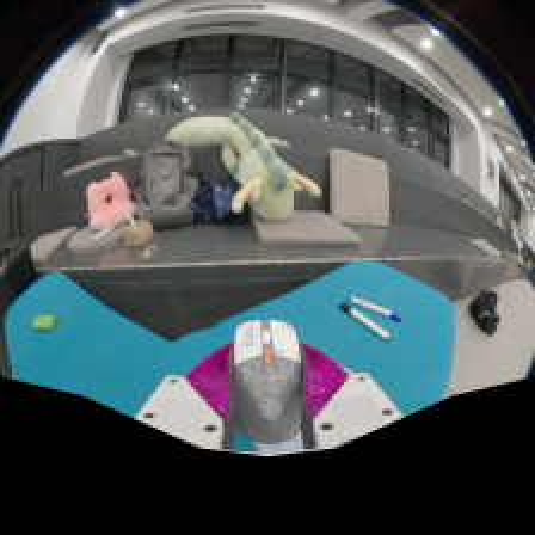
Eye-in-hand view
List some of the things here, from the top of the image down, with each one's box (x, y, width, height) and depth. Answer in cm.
- green dragon plush toy: [165, 112, 157, 110]; 81.3 cm
- gray backpack: [134, 141, 64, 86]; 86.2 cm
- gray cushion: [330, 148, 59, 79]; 112.1 cm
- pink plush pillow: [86, 172, 50, 57]; 86.1 cm
- dark blue bag: [193, 174, 46, 48]; 94.7 cm
- gray cushion: [251, 210, 110, 36]; 90.9 cm
- whiteboard marker: [342, 303, 50, 39]; 43.7 cm

